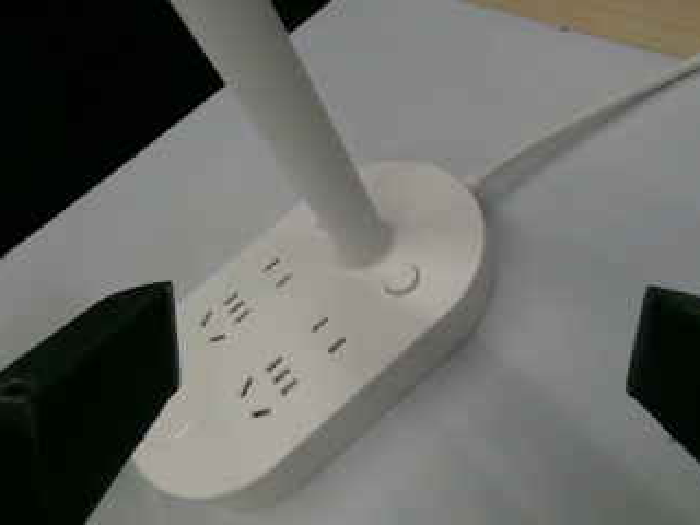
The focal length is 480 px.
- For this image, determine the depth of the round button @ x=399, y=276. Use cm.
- 19.2 cm
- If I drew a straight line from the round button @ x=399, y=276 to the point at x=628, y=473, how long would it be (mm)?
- 103 mm
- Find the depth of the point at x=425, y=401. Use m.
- 0.194 m
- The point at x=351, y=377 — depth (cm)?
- 17.8 cm
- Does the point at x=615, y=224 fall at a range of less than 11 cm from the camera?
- no
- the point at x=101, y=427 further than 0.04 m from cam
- yes
